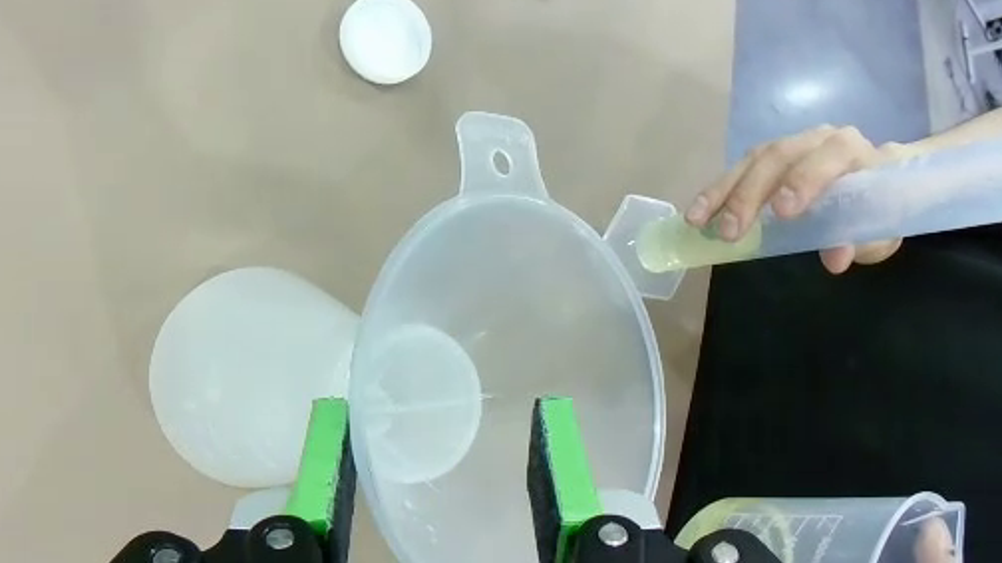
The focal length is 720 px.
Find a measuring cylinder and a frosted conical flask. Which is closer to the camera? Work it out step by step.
Measuring cylinder: at (891, 197), depth ≈ 29.5 cm
Frosted conical flask: at (245, 378), depth ≈ 34.3 cm
Comparison: 29.5 < 34.3
Answer: measuring cylinder
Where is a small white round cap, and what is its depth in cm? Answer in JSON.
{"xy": [384, 36], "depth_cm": 39.3}
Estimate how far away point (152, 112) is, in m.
0.33
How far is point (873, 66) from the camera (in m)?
2.59
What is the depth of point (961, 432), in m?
0.32
